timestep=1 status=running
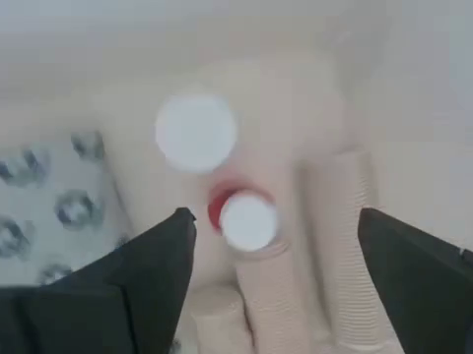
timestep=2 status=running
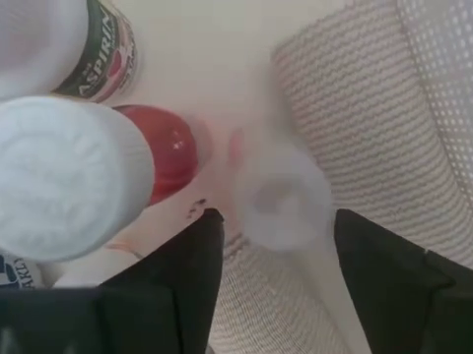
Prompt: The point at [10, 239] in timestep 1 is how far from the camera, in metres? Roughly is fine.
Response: 0.22

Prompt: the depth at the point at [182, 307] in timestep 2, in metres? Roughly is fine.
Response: 0.07

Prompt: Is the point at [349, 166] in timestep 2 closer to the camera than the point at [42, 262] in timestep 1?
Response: Yes.

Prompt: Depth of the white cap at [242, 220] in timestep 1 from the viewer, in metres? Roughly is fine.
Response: 0.17

